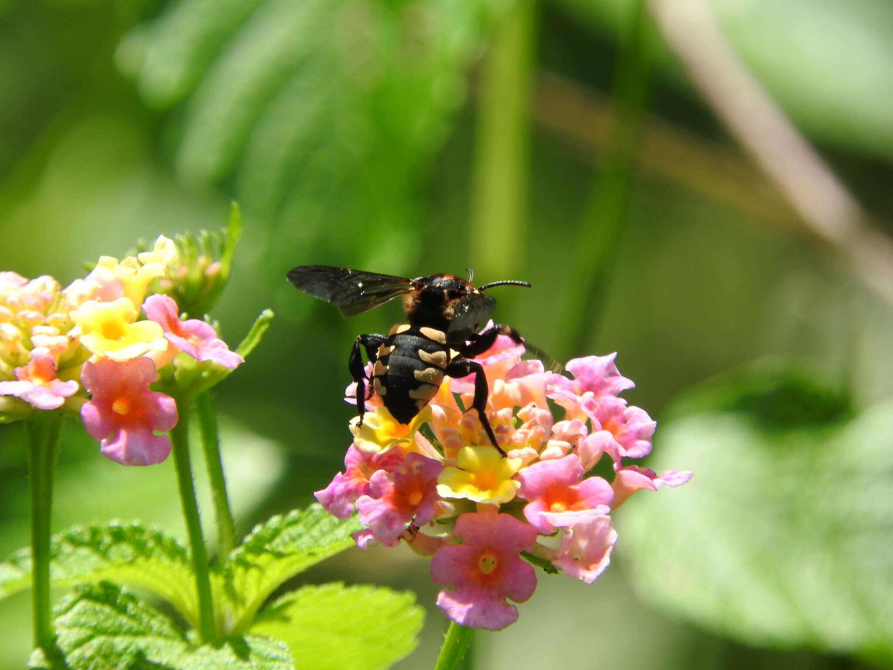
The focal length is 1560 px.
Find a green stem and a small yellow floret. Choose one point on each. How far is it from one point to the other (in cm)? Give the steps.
Green stem: at (192, 519), depth ~ 12.6 cm
Small yellow floret: at (116, 329), depth ~ 12.2 cm
Offset in the image plane ~ 1.6 cm
Depth offset = 12.6 - 12.2 = 0.4 cm
Straight-line distance = sqrt(offset in the image plane**2 + depth offset**2) = sqrt(1.6**2 + 0.4**2) = 1.6 cm
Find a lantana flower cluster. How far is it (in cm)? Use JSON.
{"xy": [498, 489], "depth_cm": 12.0}
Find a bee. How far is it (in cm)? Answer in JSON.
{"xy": [414, 339], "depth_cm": 14.2}
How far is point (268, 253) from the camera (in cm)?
20.2
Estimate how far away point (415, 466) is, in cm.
12.1
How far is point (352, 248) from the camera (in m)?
0.201
